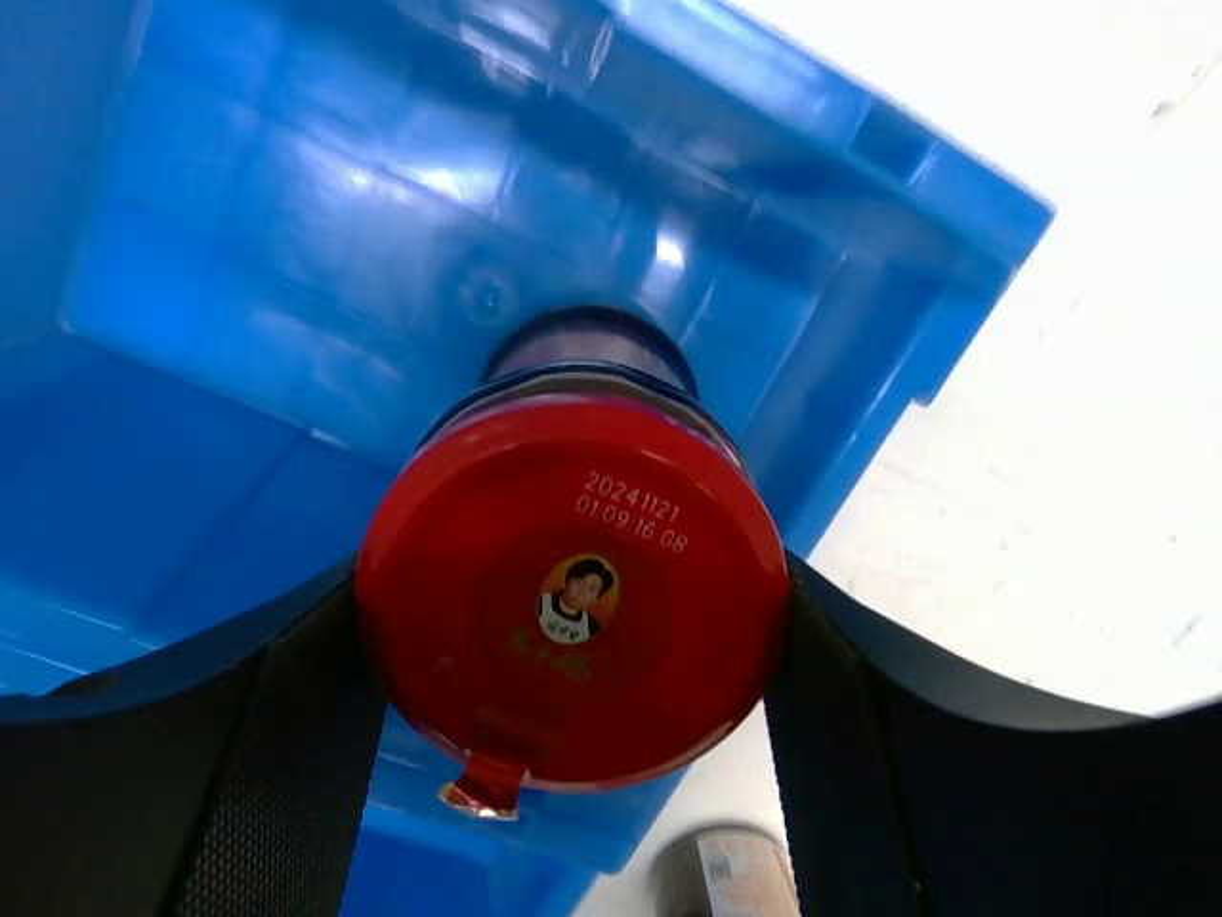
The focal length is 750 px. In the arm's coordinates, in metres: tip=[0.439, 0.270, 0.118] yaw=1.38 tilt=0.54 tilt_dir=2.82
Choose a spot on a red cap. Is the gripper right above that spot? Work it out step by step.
Red cap: pixel (575, 581)
Going straight down, the gripper lands at: (580, 553)
Offset right in the image ≈ -0.002 m
Offset up in the image ≈ 0.017 m, ignoring height (the point only appears below the landing spot because of the viewpoint)
Image right, in the arm's axes = (cos(yaw), sin(yaw)) = (cos(1.38), sin(1.38)) = (0.190, 0.982)
Image up, in the arm's axes = (-sin(yaw), cos(yaw)) = (-0.982, 0.190)
Move = offset right × image right + offset up × image up = -0.002 × (0.190, 0.982) + 0.017 × (-0.982, 0.190) = (-0.017, 0.001) m
Target = tip + move = (0.439, 0.270) + (-0.017, 0.001) = (0.422, 0.271) m
Length of the move = √((-0.017)² + 0.001²) = 0.017 m
Lined up (within 0.02 m)? 0.017 < 0.02, so yes
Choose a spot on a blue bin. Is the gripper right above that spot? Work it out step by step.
Blue bin: pixel (281, 214)
Going straight down, the gripper lands at: (580, 553)
Offset right in the image ≈ -0.082 m
Offset up in the image ≈ 0.063 m
Image right, in the arm's axes = (cos(yaw), sin(yaw)) = (cos(1.38), sin(1.38)) = (0.190, 0.982)
Image up, in the arm's axes = (-sin(yaw), cos(yaw)) = (-0.982, 0.190)
Move = offset right × image right + offset up × image up = -0.082 × (0.190, 0.982) + 0.063 × (-0.982, 0.190) = (-0.077, -0.069) m
Target = tip + move = (0.439, 0.270) + (-0.077, -0.069) = (0.362, 0.201) m
Length of the move = √((-0.077)² + (-0.069)²) = 0.103 m
Lined up (within 0.02 m)? 0.103 ≥ 0.02, so no
